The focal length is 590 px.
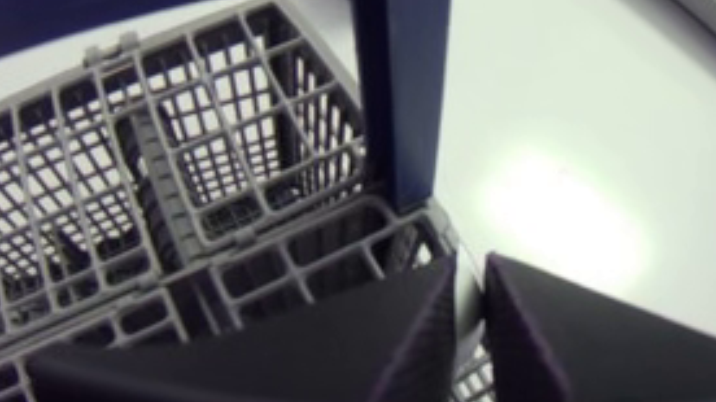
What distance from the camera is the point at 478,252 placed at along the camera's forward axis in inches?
10.60

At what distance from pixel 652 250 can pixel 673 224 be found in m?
0.021

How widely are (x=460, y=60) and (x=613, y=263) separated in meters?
0.139

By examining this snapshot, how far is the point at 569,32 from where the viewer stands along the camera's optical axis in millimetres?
333

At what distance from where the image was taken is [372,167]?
0.135 metres

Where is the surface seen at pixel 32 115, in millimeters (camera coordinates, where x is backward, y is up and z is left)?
(-158, 22, 100)

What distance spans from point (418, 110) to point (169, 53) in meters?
0.096

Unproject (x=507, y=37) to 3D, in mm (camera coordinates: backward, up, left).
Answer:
(-329, 96, -87)

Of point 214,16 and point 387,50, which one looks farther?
point 214,16

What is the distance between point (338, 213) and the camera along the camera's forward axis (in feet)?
0.459

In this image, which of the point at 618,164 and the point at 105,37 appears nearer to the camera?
the point at 618,164

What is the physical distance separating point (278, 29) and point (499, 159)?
15.5 centimetres

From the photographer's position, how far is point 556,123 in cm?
30.3

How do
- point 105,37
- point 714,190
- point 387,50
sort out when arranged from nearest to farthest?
point 387,50 < point 714,190 < point 105,37

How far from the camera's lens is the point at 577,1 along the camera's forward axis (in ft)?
1.136

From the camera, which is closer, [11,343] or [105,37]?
[11,343]

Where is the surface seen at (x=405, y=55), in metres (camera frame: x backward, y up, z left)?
(-0.093, 0.023, -0.008)

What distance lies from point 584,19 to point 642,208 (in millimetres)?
134

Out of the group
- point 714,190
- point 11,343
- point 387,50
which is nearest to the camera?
point 387,50

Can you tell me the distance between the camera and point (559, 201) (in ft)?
0.926

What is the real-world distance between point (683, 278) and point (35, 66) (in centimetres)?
37.8

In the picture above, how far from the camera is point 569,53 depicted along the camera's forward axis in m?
0.325

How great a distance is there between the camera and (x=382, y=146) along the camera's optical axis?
4.90 inches
